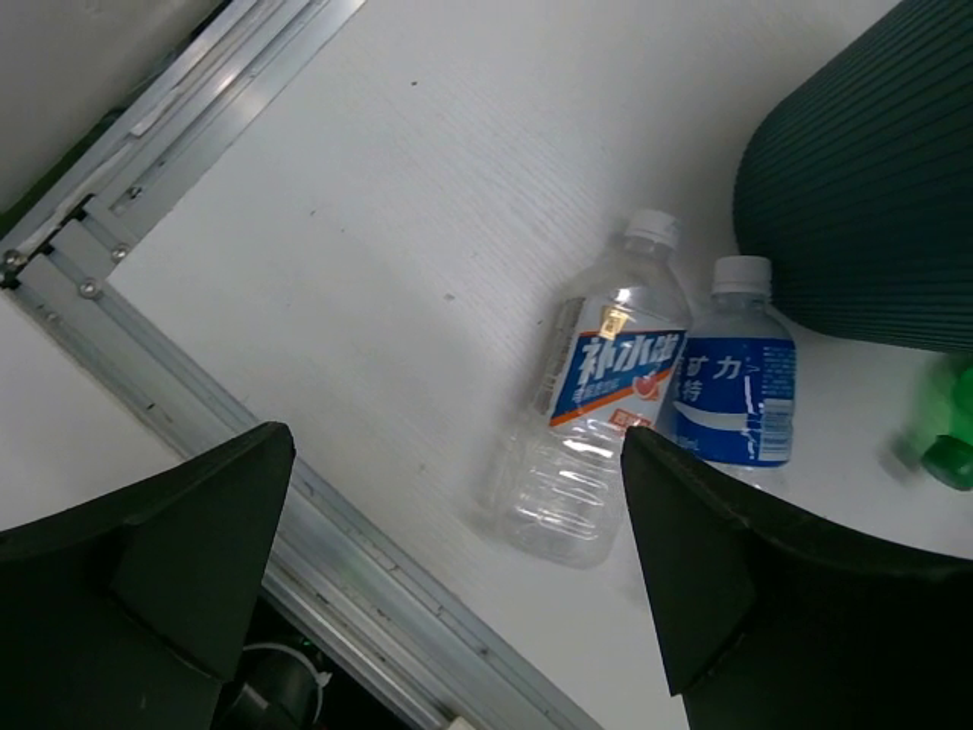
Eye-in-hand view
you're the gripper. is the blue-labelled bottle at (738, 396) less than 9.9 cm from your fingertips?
No
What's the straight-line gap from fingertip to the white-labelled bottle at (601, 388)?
approx 17.2 cm
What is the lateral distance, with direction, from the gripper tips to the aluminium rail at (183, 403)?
My estimate is 17.7 cm left.
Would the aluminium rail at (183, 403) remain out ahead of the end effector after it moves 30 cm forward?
No
